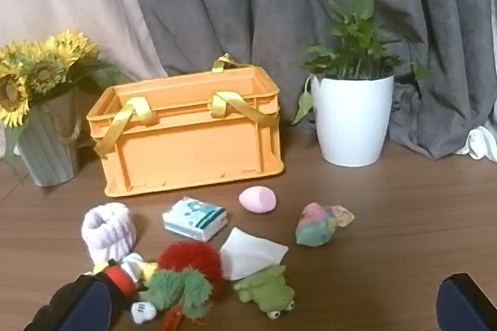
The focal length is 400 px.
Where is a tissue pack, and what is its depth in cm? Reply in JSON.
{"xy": [197, 220], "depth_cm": 49.3}
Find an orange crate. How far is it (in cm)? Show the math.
Pixel: (191, 139)
Opposite edges: (94, 144), (279, 118)
Size in pixels = sqrt((279 - 94)^2 + (144 - 118)^2) = 187 px
Actual size: about 27.9 cm
Distance from the camera = focal length * actual size / size in pixels = 400 * 27.9 / 187 = 59.7 cm
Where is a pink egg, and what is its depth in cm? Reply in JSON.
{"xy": [257, 199], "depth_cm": 53.5}
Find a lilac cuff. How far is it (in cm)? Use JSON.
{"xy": [108, 232], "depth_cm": 44.5}
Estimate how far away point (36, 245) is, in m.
0.493
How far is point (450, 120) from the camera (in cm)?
63.0
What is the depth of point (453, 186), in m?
0.578
